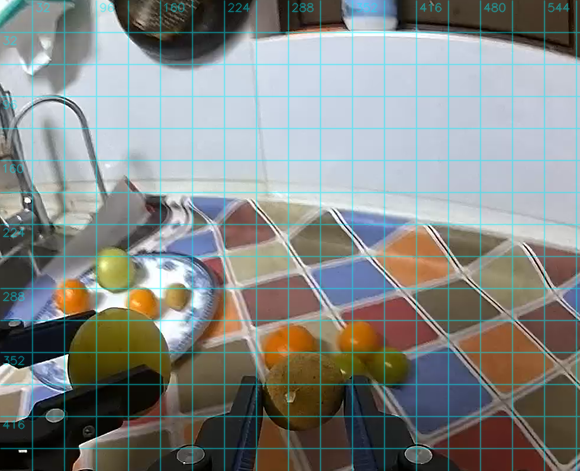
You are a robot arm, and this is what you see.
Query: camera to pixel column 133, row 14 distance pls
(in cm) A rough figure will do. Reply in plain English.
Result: Looks like 38 centimeters.
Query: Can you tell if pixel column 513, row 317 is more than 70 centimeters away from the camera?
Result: nope
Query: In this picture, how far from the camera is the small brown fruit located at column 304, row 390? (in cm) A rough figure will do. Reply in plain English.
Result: I'd estimate 11 centimeters.
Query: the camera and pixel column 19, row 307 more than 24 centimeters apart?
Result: yep
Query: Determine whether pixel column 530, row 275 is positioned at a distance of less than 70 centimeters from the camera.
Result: yep
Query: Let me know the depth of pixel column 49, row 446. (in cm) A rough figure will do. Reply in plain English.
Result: The depth is 8 centimeters.
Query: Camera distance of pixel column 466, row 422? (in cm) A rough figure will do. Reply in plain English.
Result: Looks like 21 centimeters.
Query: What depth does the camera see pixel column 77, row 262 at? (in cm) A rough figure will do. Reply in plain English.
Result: 45 centimeters.
